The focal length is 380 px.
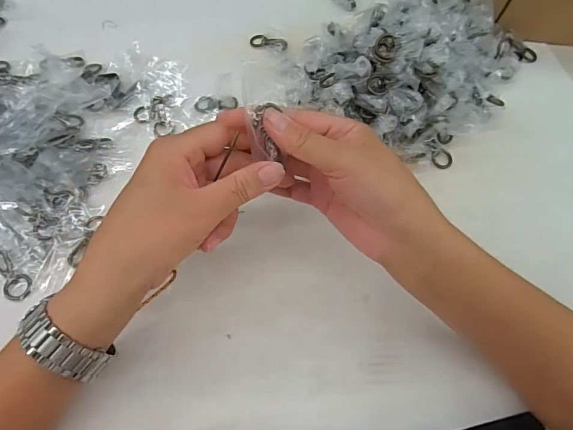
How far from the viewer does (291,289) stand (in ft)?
1.10

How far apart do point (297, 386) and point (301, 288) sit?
0.08 metres

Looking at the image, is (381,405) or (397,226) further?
(381,405)

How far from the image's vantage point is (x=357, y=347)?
31.4 cm

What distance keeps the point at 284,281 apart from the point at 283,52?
0.29 meters

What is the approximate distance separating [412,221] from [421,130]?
7.53 inches

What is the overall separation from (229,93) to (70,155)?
0.18 meters

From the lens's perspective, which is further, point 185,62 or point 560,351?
point 185,62

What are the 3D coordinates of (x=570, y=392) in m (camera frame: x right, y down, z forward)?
(0.181, 0.113, 0.254)

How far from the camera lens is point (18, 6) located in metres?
0.50

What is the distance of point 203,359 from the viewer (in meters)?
0.31

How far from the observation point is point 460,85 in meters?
0.38

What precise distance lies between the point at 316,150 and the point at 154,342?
0.640ft

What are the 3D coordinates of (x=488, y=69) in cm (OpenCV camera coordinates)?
(23.3, -16.8, 44.8)

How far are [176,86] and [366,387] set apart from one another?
0.36 m

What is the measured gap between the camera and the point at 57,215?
348 millimetres

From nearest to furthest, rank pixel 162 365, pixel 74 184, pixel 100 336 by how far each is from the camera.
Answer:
pixel 100 336 → pixel 162 365 → pixel 74 184

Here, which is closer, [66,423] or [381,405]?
[66,423]

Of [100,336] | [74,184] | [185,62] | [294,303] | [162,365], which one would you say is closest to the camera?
[100,336]

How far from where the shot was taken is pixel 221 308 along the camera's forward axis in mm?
324

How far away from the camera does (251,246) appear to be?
13.97 inches

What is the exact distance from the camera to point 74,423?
267 millimetres

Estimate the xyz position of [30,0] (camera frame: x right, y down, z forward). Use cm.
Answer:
(-34.9, -29.2, 50.5)
